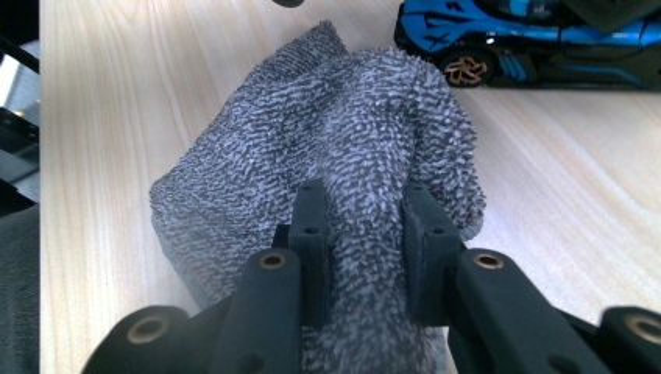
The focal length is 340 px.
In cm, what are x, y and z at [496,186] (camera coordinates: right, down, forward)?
(6.4, 0.0, 13.1)

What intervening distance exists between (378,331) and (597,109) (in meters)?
0.130

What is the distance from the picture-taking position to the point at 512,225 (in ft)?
0.407

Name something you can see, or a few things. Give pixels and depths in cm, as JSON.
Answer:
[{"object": "grey cloth", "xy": [328, 147], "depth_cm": 9.7}]

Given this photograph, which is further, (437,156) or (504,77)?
(504,77)

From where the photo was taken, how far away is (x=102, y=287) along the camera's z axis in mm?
151

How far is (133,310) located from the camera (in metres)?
0.143

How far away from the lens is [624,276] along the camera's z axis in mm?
110

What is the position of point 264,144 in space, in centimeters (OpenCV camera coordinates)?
(-2.2, -1.4, 11.1)

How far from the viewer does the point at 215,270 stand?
0.096 meters

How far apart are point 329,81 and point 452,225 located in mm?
60

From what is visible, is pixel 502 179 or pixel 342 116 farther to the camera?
pixel 502 179

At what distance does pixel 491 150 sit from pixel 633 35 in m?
0.058

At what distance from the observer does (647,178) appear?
0.120 metres

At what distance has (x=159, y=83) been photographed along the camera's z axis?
0.649 feet

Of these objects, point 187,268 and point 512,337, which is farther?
point 187,268

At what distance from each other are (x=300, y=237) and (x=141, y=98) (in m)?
0.173

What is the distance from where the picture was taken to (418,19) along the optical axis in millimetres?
149
